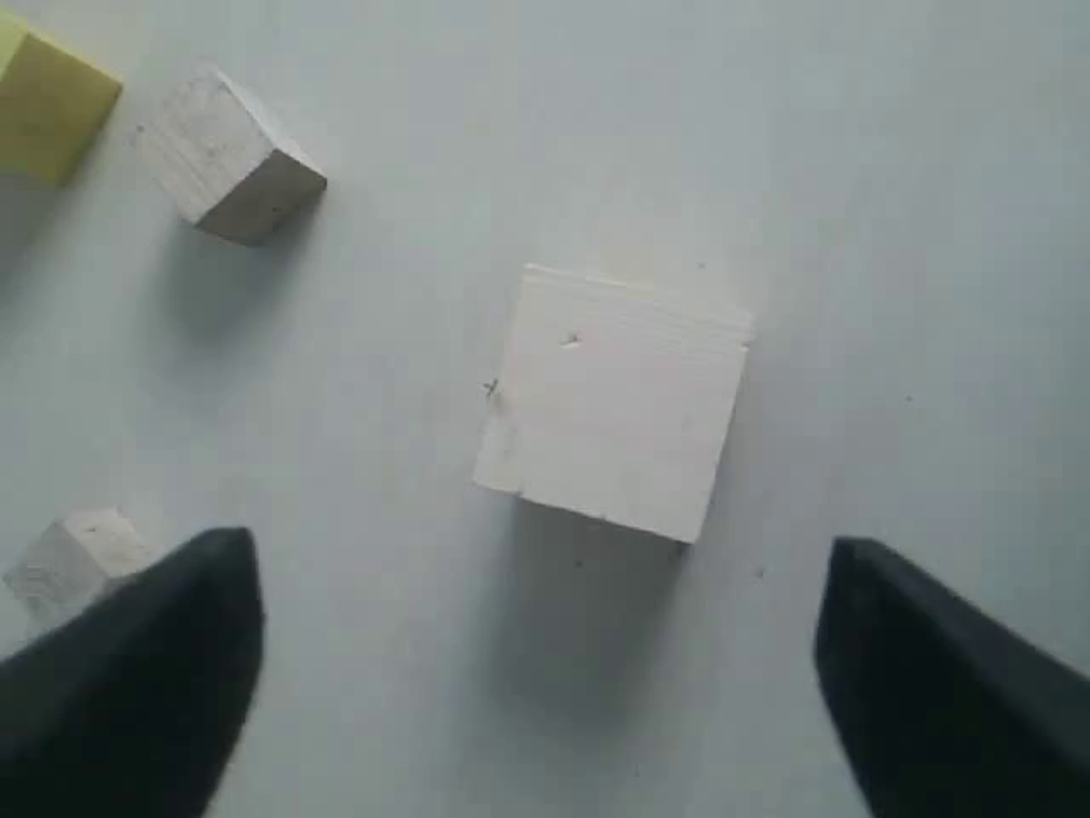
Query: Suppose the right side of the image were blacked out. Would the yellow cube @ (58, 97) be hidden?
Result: No
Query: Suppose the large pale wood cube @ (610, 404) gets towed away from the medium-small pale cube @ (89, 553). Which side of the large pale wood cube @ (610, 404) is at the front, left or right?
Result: Right
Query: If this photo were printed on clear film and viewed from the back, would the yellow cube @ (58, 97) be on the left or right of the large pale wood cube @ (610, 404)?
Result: Right
